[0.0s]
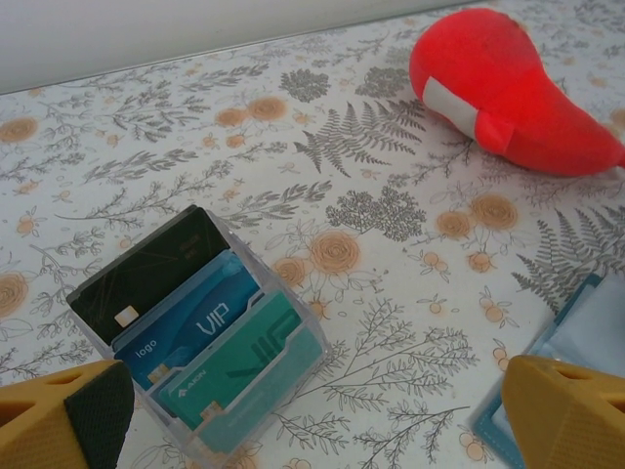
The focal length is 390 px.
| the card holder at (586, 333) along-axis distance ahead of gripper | 0.137 meters |
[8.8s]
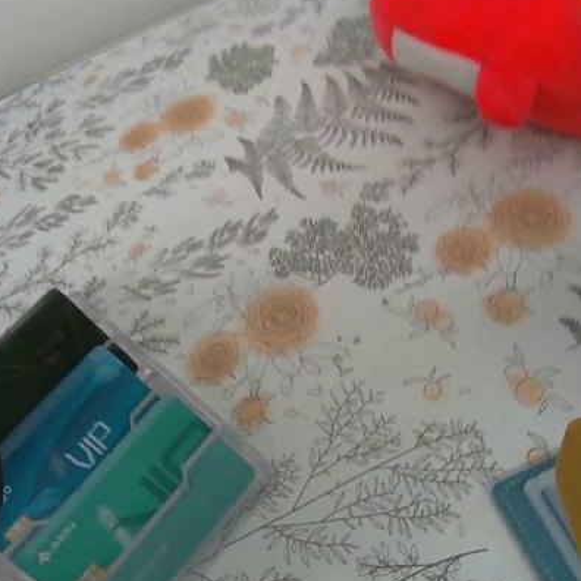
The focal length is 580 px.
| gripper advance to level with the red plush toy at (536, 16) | 0.256 meters |
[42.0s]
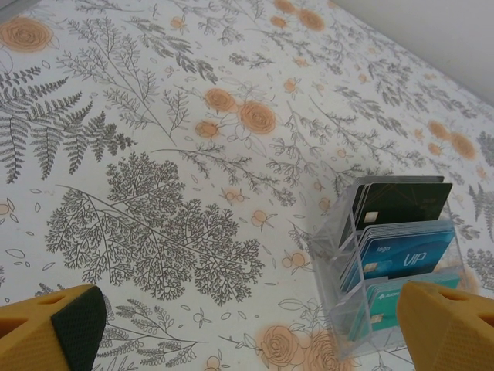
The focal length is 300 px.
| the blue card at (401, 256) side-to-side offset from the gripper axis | right 0.116 meters |
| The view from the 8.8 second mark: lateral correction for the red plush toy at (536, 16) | right |
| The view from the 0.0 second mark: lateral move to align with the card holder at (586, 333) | right 0.185 meters |
